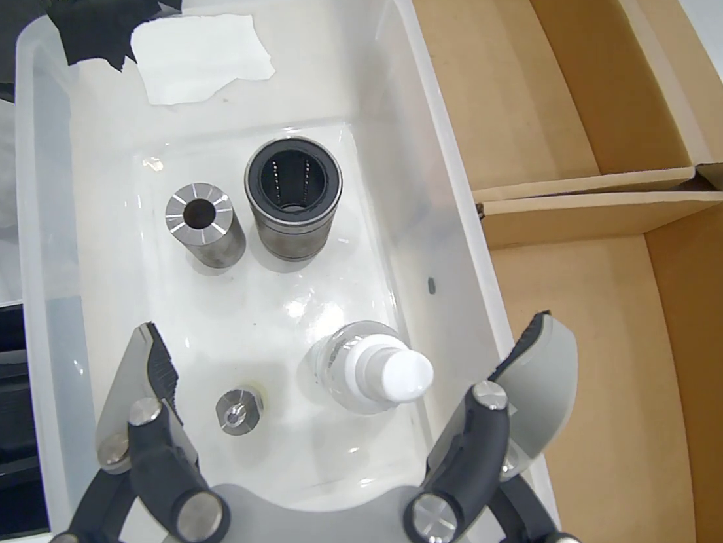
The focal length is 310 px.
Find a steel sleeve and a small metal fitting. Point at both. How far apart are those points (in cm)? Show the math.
Steel sleeve: at (204, 223), depth ≈ 18.5 cm
Small metal fitting: at (241, 411), depth ≈ 16.3 cm
Difference in the image plane ≈ 10.8 cm
Depth difference = 18.5 - 16.3 = 2.2 cm
Total distance = sqrt(difference in the image plane^2 + depth difference^2) = sqrt(10.8^2 + 2.2^2) = 11.0 cm
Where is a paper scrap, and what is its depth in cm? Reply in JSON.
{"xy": [201, 57], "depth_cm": 17.1}
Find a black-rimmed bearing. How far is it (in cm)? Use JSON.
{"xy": [292, 195], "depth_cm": 21.1}
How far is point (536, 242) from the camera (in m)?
0.239
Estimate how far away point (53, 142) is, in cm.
14.4
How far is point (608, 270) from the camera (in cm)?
24.8
